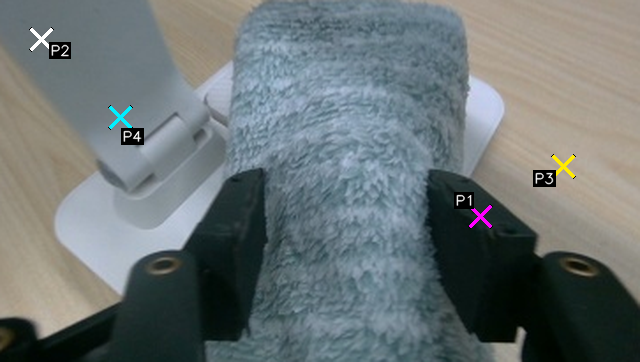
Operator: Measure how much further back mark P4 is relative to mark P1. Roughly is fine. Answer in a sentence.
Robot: Mark P4 sits deeper in the scene than mark P1, by 2 inches.
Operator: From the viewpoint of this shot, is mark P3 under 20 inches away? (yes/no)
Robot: Yes
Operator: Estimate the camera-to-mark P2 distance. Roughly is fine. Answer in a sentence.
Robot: Mark P2 sits 4 inches from the camera.
